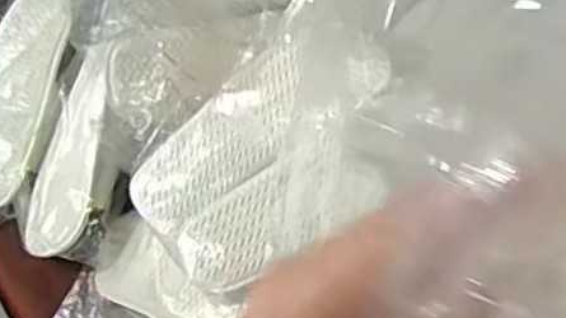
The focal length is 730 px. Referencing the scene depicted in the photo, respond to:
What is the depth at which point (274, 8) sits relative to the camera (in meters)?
0.651

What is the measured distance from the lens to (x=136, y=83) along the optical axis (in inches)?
24.94

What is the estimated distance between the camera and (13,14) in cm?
77.1

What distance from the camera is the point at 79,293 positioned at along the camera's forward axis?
66.7cm

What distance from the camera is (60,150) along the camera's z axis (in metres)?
0.715

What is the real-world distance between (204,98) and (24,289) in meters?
0.267

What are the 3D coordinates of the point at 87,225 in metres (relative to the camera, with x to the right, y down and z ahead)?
(-0.172, 0.060, 0.653)

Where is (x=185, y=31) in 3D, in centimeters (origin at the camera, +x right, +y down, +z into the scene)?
(-8.2, -10.8, 63.6)

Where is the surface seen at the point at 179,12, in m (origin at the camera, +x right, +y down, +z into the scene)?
(-0.086, -0.123, 0.633)

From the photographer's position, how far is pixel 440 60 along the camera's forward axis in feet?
2.183

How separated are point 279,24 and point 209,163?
139mm

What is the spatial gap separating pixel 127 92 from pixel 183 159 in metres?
0.082

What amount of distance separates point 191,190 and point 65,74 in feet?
0.731

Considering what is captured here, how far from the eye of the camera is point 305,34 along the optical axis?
63.8cm

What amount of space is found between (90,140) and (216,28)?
14.9 centimetres

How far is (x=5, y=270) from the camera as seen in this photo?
0.715 meters

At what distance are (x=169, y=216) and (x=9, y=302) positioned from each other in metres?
0.217

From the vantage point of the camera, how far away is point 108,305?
665 mm
